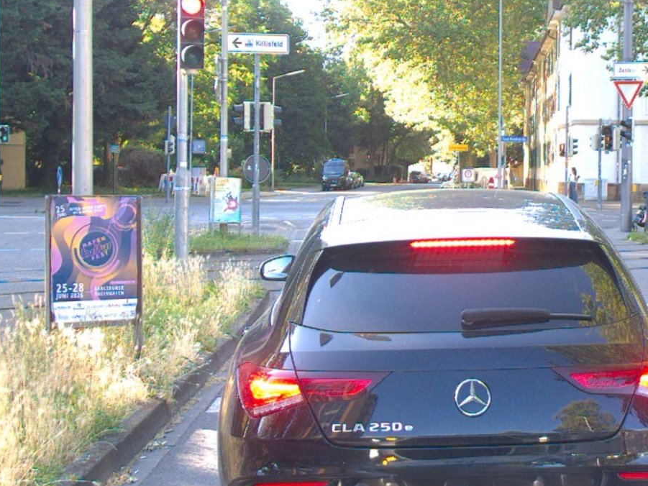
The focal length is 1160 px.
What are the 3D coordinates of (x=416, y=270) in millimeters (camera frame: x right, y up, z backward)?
(315, -91, -3966)

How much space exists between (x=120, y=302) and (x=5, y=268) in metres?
11.3

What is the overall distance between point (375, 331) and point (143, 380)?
4.12 metres

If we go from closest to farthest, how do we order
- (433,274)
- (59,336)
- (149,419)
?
1. (433,274)
2. (149,419)
3. (59,336)

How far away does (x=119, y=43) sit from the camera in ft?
200

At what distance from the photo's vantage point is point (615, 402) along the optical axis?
3.54 m

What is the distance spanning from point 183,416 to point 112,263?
1346 millimetres

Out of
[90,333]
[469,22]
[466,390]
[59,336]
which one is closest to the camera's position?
[466,390]

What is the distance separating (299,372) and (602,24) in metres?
45.8

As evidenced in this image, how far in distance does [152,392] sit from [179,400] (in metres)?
0.18

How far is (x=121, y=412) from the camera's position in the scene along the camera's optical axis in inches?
270

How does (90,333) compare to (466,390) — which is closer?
(466,390)

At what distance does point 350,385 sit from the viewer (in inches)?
144

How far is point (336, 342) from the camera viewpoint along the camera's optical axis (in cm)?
376

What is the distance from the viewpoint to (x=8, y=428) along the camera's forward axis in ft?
17.5

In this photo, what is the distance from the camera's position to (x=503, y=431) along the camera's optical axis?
11.3 ft

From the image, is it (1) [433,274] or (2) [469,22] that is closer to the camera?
(1) [433,274]

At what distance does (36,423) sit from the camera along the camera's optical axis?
19.2 ft

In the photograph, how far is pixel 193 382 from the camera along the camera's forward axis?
8.25 meters

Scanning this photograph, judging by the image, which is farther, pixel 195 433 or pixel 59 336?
pixel 59 336

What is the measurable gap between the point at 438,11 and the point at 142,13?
15.5 m

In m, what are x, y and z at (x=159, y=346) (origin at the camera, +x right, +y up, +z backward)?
(-1.27, -0.76, -9.31)

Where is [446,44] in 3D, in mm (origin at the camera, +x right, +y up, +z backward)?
(6591, 10201, -62000)
